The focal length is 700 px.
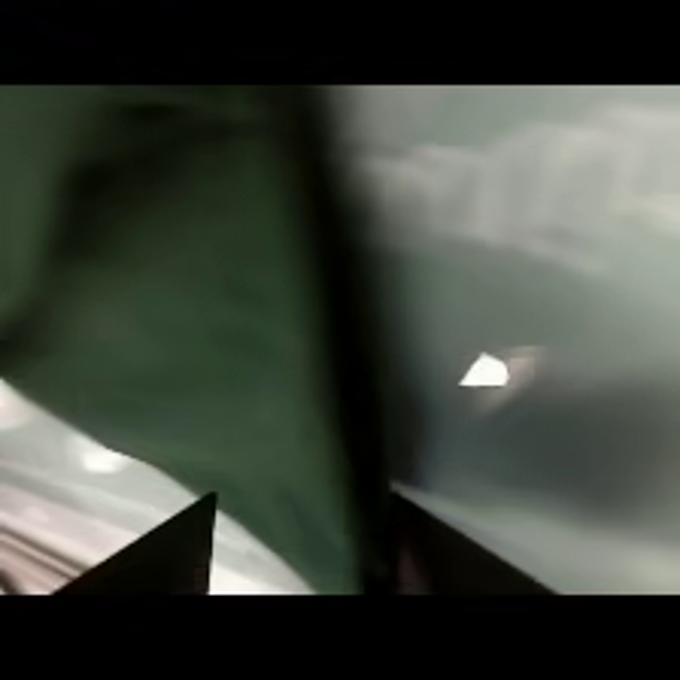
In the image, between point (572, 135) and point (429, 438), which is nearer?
point (572, 135)

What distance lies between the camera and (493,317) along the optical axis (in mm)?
129

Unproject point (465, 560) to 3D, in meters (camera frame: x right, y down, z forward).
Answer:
(0.036, 0.038, 0.147)

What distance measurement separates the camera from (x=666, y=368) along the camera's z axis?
4.54 inches

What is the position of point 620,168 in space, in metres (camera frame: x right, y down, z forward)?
(0.047, -0.030, 0.101)

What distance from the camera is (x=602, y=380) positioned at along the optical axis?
0.12 m

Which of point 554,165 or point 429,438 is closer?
point 554,165

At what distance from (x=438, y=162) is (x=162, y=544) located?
0.320 ft

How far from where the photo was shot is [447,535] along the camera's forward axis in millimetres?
160

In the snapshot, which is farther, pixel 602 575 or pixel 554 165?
pixel 602 575

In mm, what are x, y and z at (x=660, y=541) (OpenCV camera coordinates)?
(71, 32, 137)

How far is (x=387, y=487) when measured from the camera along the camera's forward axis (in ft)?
0.59

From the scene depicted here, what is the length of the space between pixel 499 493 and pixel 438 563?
0.072 ft

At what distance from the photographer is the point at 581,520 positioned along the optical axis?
0.15 m

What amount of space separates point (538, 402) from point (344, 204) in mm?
54

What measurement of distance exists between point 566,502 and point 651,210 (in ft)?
0.22

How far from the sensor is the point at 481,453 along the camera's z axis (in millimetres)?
153

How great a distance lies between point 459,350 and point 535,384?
0.052 feet

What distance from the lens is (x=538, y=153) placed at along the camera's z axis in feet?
0.35

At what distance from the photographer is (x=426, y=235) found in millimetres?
127
